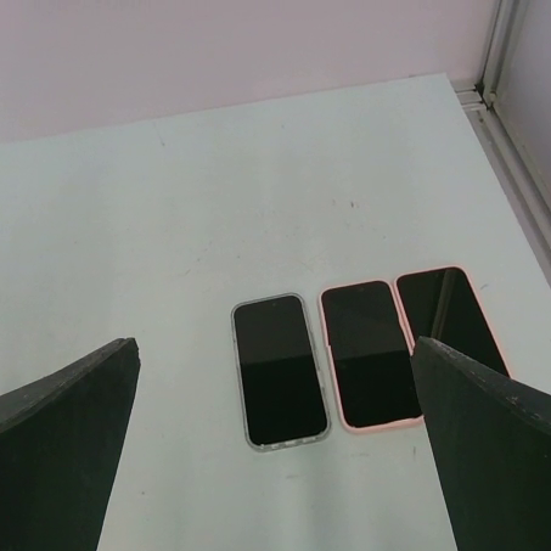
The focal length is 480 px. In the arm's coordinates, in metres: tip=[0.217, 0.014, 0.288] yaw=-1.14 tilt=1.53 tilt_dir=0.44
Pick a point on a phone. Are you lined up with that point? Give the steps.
Phone: pixel (285, 408)
Where the gripper would land, going straight down: (331, 527)
Error right in the picture ~ -0.035 m
Error up in the picture ~ 0.097 m
Picture right, in the arm's axes = (cos(yaw), sin(yaw)) = (cos(-1.14), sin(-1.14)) = (0.418, -0.909)
Picture up, in the arm's axes = (-sin(yaw), cos(yaw)) = (0.909, 0.418)
Move = error right * picture right + error up * picture up = -0.035 * (0.418, -0.909) + 0.097 * (0.909, 0.418) = (0.074, 0.072) m
New position = tip + move = (0.217, 0.014) + (0.074, 0.072) = (0.291, 0.086) m
Length of the move = sqrt(0.074**2 + 0.072**2) = 0.103 m
Lined up (within 0.02 m)? 0.103 >= 0.02, so no
